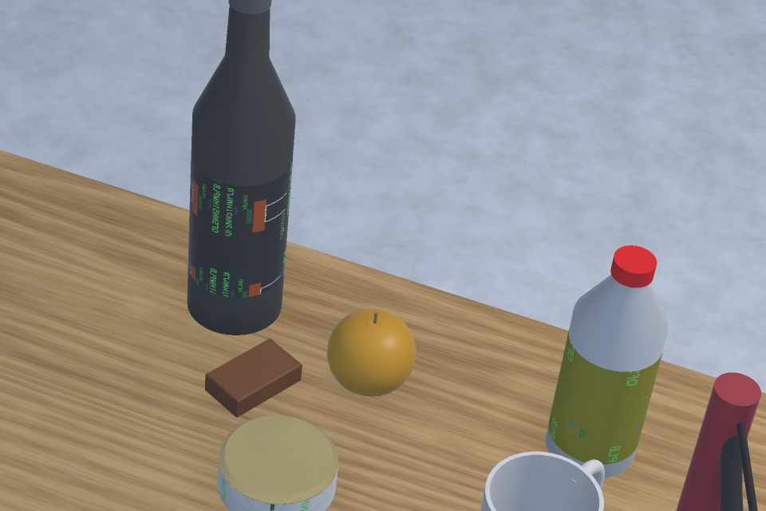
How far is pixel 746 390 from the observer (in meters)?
0.956

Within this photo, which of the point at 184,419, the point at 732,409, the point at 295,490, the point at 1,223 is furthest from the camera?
the point at 1,223

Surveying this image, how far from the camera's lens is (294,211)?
252.1 centimetres

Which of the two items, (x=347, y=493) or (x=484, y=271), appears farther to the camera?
(x=484, y=271)

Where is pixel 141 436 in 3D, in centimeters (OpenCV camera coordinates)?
(-17.8, 13.3, 130.9)

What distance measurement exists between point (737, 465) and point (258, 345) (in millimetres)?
495

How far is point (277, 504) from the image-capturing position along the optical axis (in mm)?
1231

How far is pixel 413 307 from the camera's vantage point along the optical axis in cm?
144.3

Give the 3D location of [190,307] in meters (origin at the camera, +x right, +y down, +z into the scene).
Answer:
(-0.153, 0.041, 1.410)

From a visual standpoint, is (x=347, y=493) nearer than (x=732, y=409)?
No

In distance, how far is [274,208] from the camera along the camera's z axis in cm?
133.1

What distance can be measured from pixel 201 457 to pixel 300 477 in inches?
3.62

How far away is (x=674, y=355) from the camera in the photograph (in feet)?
7.758

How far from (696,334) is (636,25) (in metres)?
0.756

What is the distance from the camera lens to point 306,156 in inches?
103.18

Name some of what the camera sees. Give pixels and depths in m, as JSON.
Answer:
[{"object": "can", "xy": [277, 466], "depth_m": 1.251}]

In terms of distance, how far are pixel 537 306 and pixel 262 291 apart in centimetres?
108.0

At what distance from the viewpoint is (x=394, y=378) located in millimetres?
1331
